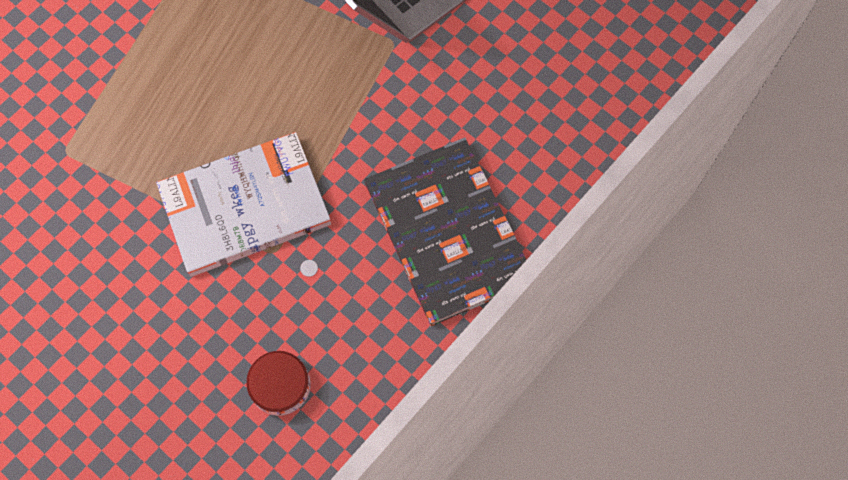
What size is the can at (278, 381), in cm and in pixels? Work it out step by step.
Physical span: about 8.6 cm
Opposite edges: (278, 351), (278, 414)
Span in pixels = 414 - 351 = 63 px
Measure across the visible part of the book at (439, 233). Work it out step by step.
Physical span: about 16.4 cm
Opposite edges: (397, 253), (499, 206)
Span in pixels = sqrt((499 - 397)^2 + (253 - 206)^2) = 112 px
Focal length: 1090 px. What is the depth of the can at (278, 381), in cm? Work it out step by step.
Distance = focal length * physical span / span in pixels = 1090 * 8.6 / 63 = 148.8 cm
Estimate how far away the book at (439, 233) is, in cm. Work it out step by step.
Distance = focal length * physical span / span in pixels = 1090 * 16.4 / 112 = 159.6 cm
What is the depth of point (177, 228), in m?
1.572
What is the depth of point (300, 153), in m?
1.609
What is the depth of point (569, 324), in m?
2.061
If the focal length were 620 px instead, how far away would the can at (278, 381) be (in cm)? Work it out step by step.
Distance = focal length * physical span / span in pixels = 620 * 8.6 / 63 = 84.6 cm
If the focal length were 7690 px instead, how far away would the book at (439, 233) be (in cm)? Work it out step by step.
Distance = focal length * physical span / span in pixels = 7690 * 16.4 / 112 = 1126.0 cm
